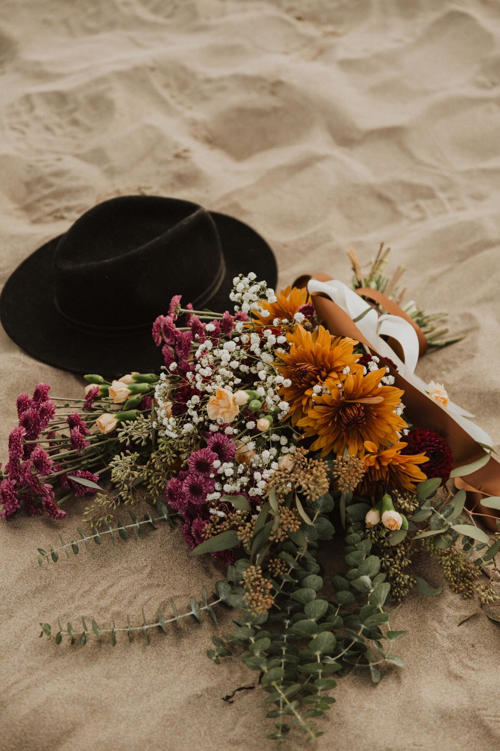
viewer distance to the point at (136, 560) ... 79.0 cm
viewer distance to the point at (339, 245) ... 123.9 cm
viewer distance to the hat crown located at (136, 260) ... 89.5 cm
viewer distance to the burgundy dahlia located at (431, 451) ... 73.1 cm
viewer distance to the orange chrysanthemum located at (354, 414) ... 69.1 cm
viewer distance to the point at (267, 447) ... 76.4 cm
